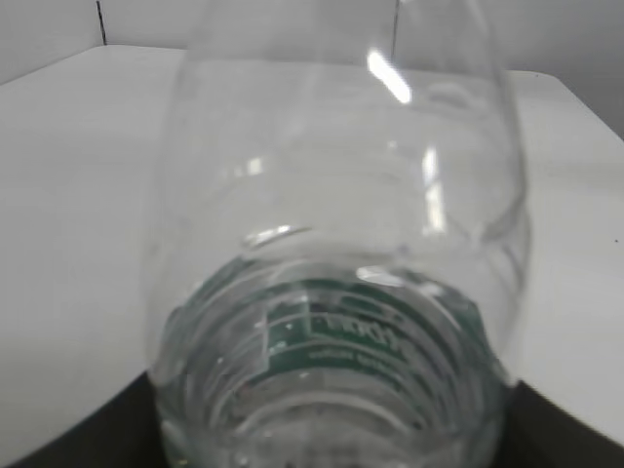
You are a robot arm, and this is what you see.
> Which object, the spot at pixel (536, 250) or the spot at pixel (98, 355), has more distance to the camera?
The spot at pixel (536, 250).
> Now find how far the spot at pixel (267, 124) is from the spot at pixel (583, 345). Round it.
31 cm.
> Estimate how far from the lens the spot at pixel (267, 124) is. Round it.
43 cm.
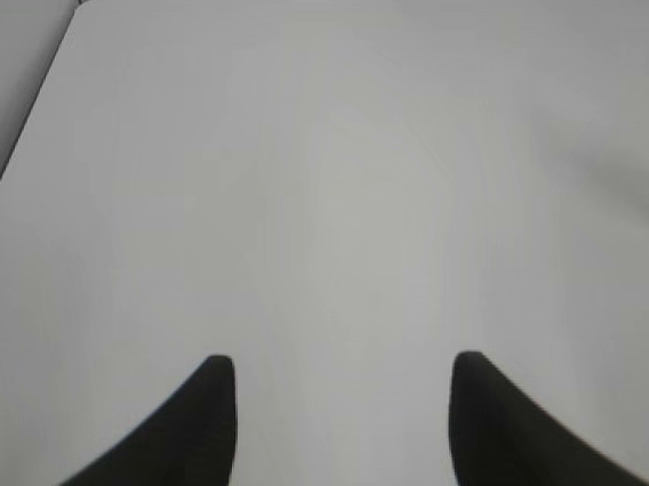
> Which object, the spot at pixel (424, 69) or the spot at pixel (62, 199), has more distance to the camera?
The spot at pixel (424, 69).
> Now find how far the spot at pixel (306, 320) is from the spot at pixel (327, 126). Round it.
20 cm.
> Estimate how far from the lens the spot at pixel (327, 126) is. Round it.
51 cm.
